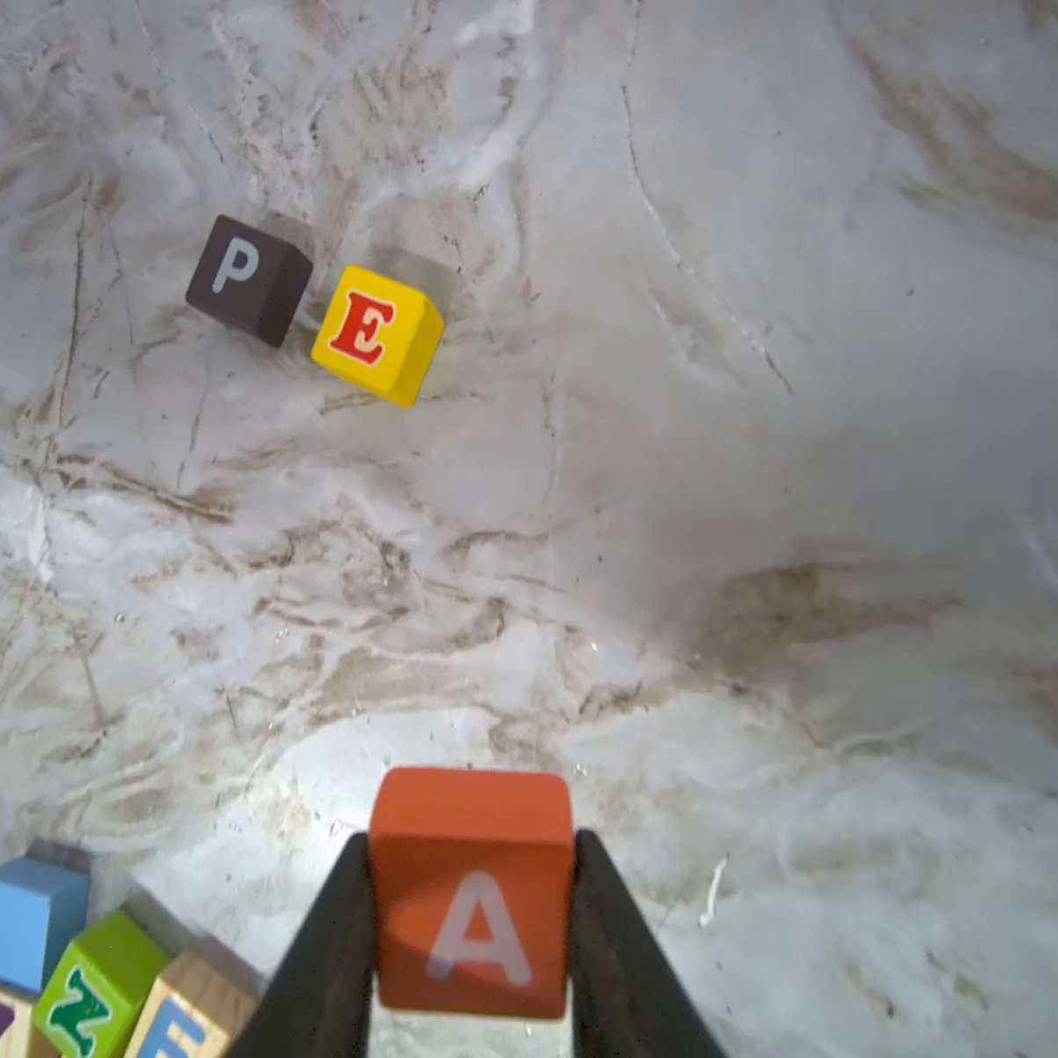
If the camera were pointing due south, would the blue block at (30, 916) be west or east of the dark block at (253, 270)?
east
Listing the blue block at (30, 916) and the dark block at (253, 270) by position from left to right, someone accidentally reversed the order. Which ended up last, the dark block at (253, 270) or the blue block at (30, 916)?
the blue block
